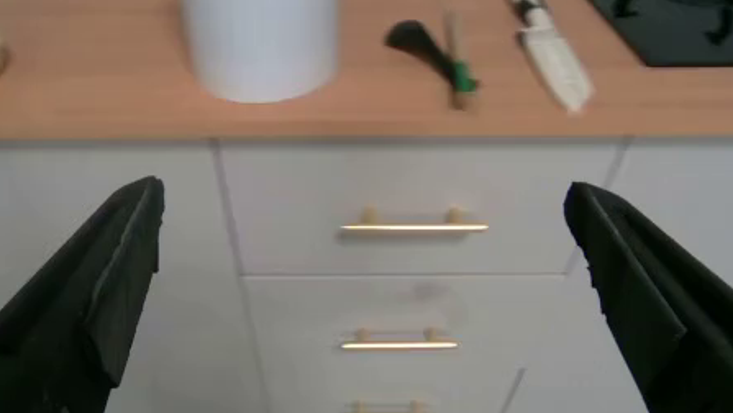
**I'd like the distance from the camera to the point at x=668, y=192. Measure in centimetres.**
50.3 centimetres.

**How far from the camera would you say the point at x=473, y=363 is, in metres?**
0.703 metres.

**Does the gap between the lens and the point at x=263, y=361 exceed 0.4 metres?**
Yes.

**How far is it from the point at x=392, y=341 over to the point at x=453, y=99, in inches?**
13.0 inches.

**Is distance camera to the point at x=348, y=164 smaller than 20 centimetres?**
No.

